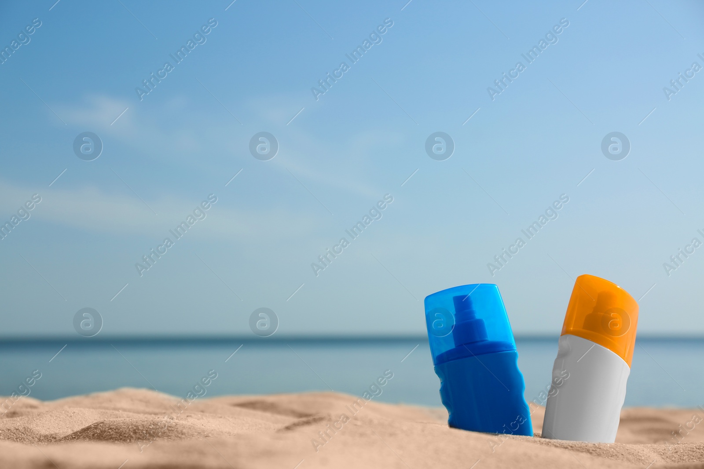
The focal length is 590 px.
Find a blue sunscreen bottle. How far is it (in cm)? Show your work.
Pixel: (477, 361)
Opposite edges: (453, 288), (500, 432)
Apparent size = sqrt((500 - 453)**2 + (432 - 288)**2) = 151 px
True size ~ 14.2 cm
Distance = focal length * true size / apparent size = 590 * 14.2 / 151 = 55.5 cm
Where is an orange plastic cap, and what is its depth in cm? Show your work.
Pixel: (603, 315)
Opposite edges: (574, 282), (632, 360)
Apparent size = sqrt((632 - 574)**2 + (360 - 282)**2) = 97 px
True size ~ 9.1 cm
Distance = focal length * true size / apparent size = 590 * 9.1 / 97 = 55.4 cm
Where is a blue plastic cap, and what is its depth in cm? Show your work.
Pixel: (467, 322)
Opposite edges: (427, 325), (507, 319)
Apparent size = sqrt((507 - 427)**2 + (325 - 319)**2) = 80 px
True size ~ 7.8 cm
Distance = focal length * true size / apparent size = 590 * 7.8 / 80 = 57.5 cm
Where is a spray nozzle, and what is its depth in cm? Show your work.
Pixel: (467, 322)
Opposite edges: (460, 295), (471, 342)
Apparent size = sqrt((471 - 460)**2 + (342 - 295)**2) = 48 px
True size ~ 4.6 cm
Distance = focal length * true size / apparent size = 590 * 4.6 / 48 = 56.5 cm
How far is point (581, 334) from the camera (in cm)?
54.9
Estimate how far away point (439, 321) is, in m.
0.570
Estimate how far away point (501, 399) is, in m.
0.535
